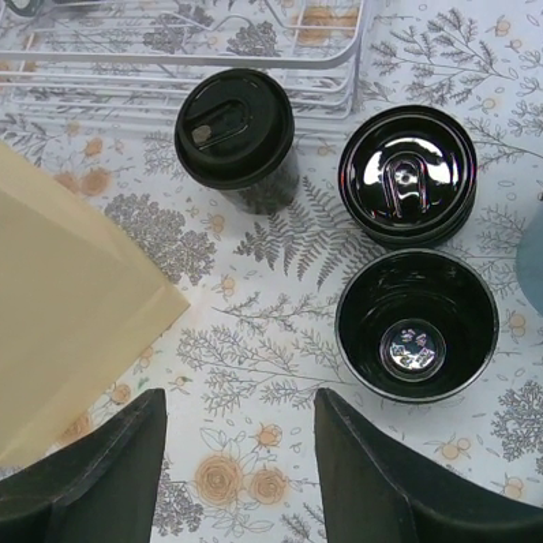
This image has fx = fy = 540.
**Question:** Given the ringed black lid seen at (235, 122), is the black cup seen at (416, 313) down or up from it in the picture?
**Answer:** Down.

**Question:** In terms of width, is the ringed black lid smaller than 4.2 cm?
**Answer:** No.

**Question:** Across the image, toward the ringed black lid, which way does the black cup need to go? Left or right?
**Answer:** Left.

